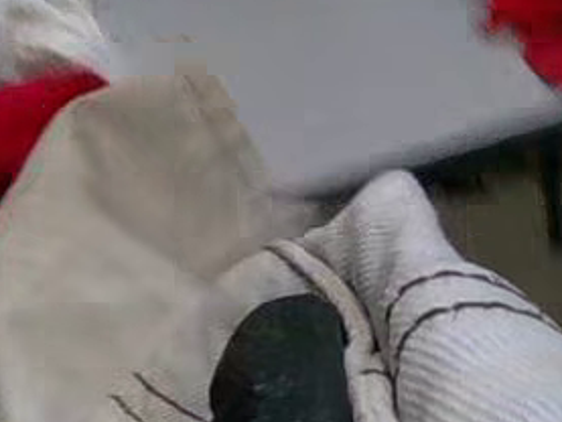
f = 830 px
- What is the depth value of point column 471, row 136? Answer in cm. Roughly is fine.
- 44 cm
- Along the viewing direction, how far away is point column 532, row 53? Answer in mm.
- 510 mm
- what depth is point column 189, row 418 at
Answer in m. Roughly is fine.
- 0.11 m
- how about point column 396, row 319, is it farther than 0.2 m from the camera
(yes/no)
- no
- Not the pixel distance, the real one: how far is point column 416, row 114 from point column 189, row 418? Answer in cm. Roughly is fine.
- 38 cm
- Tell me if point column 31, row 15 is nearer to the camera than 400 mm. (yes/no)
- no
